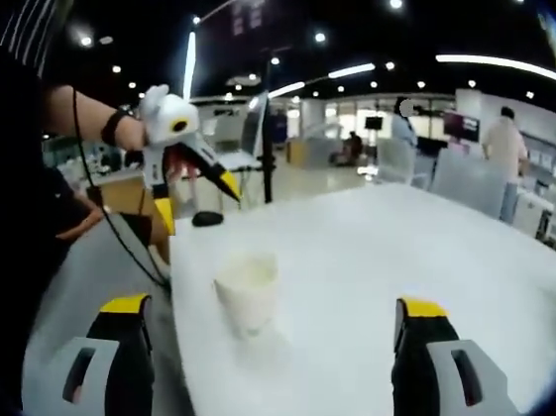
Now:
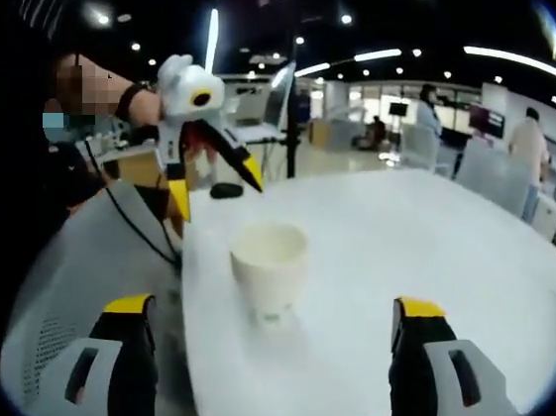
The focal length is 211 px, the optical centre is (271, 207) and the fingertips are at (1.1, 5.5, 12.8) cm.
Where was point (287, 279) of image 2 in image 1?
[265, 298]
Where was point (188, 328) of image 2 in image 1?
[181, 344]
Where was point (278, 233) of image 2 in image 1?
[256, 261]
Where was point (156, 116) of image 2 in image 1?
[140, 142]
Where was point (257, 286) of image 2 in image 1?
[239, 306]
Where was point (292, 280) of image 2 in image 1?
[271, 299]
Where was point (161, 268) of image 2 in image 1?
[152, 290]
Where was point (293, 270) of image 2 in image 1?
[267, 291]
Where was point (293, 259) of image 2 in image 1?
[267, 281]
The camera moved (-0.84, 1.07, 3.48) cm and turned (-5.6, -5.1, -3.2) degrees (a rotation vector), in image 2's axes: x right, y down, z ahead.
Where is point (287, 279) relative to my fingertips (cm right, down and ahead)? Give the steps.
In image 1: (265, 298)
Lens distortion: too large to triangulate
Depth ≈ 16.9 cm
Right of the camera ≈ 1.3 cm
Down from the camera ≈ 6.0 cm
From the fingertips = (right, down, depth) − fingertips = (1.3, 6.0, 16.9) − (1.1, 5.5, 12.8) = (0.2, 0.5, 4.1) cm
Between the fingers? no
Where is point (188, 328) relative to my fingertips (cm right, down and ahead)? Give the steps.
In image 1: (181, 344)
Lens distortion: too large to triangulate
Depth ≈ 21.3 cm
Right of the camera ≈ -10.1 cm
Down from the camera ≈ 14.9 cm
From the fingertips = (right, down, depth) − fingertips = (-10.1, 14.9, 21.3) − (1.1, 5.5, 12.8) = (-11.2, 9.4, 8.5) cm
Between the fingers? no
